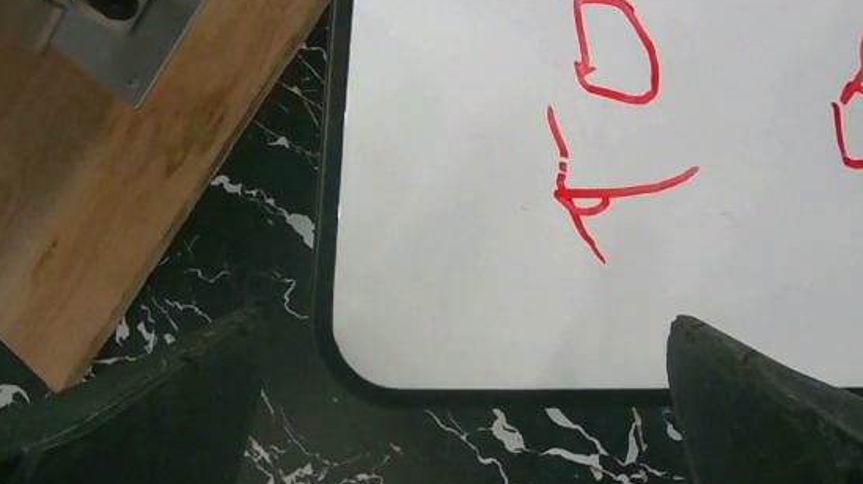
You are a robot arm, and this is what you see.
Query: How far ahead along the tool axis is the board @ (x=29, y=181) from the TCP in centimetres?
Result: Close to 21.6 cm.
Query: What's the depth to the whiteboard @ (x=771, y=52) in centimetres?
Result: Estimated at 23.4 cm.
Query: Given the gripper's current pointing direction, how far ahead of the fingertips is the short red squiggle @ (x=854, y=87) in centimetres?
Result: Still 12.0 cm.
Query: What lateral correction lines the TCP up with the whiteboard @ (x=771, y=52) in centimetres?
Result: I'd say 10.5 cm right.
